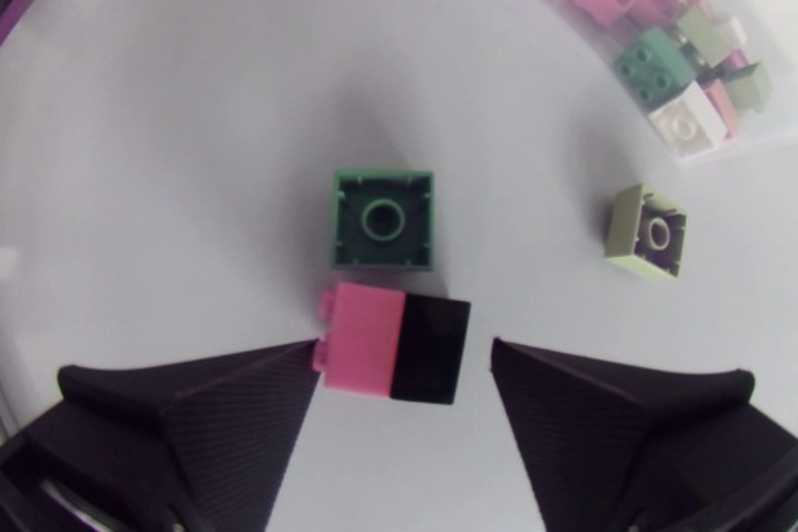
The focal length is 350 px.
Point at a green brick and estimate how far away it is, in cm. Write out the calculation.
Pixel: (382, 197)
Endpoints: (333, 218), (431, 220)
Apparent size = √((431 - 333)² + (220 - 218)²) = 98 px
Actual size ≈ 3.1 cm
Distance = focal length × actual size / apparent size = 350 × 3.1 / 98 = 11.1 cm
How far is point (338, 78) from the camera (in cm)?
13.1
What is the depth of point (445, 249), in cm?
12.9
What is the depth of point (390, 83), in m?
0.133
